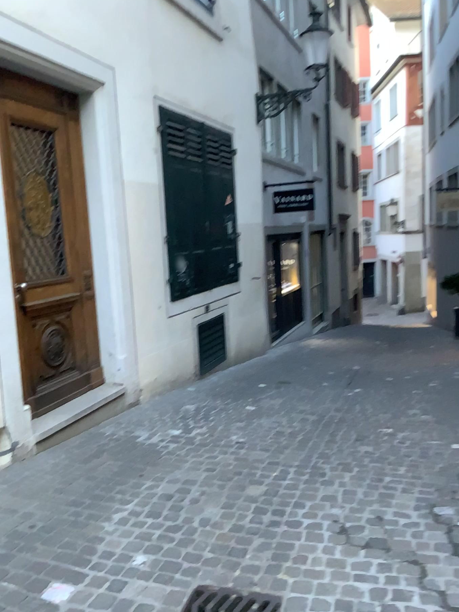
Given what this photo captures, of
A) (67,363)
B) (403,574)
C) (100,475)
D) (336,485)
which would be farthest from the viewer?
(67,363)

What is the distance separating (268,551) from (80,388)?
2.58 meters

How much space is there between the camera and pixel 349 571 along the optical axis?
2263 mm

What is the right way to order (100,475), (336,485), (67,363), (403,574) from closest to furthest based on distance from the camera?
1. (403,574)
2. (336,485)
3. (100,475)
4. (67,363)

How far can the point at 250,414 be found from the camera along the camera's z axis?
4663mm

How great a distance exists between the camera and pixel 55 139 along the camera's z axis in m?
4.26

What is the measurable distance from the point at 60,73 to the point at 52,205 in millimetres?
979

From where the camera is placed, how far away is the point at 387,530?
2.56 m

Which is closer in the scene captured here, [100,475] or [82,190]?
[100,475]

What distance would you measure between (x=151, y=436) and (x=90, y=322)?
1.26 meters

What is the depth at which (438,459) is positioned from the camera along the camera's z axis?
137 inches

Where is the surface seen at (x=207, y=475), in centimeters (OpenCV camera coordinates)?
(-13, 103, 331)

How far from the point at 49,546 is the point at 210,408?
2.40m

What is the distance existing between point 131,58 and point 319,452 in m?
3.67

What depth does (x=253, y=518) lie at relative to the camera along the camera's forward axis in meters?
2.76

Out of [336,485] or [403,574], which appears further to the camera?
[336,485]

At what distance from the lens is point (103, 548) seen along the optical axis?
2.51 meters

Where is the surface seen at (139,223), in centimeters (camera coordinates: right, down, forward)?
(-83, -76, 498)

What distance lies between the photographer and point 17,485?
10.4ft

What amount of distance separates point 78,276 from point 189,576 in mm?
2891

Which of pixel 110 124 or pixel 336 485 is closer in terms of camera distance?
pixel 336 485

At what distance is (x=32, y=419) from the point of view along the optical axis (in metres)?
3.89

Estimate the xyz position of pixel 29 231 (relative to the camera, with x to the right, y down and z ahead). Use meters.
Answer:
(-1.47, -0.55, 3.99)
